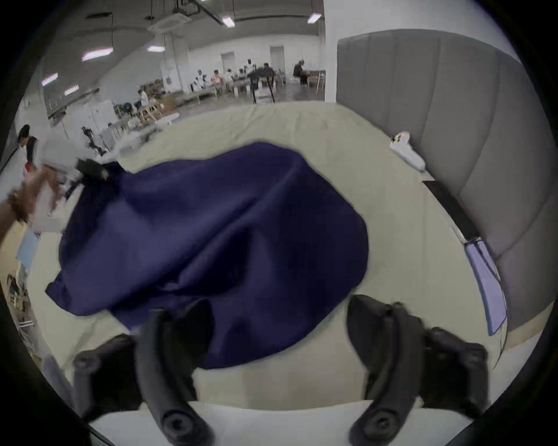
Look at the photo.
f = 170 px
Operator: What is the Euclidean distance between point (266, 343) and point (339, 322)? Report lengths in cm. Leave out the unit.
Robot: 6.6
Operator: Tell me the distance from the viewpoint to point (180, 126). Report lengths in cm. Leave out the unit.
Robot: 59.8
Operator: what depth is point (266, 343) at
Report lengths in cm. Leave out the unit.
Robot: 11.1
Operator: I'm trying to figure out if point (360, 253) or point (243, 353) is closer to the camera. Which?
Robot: point (243, 353)
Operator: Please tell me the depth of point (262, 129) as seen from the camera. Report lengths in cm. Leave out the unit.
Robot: 40.9
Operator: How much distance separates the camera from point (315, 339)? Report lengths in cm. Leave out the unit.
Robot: 11.5
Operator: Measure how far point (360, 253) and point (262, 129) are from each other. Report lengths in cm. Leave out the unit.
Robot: 40.6
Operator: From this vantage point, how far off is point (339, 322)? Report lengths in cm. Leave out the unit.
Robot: 12.3
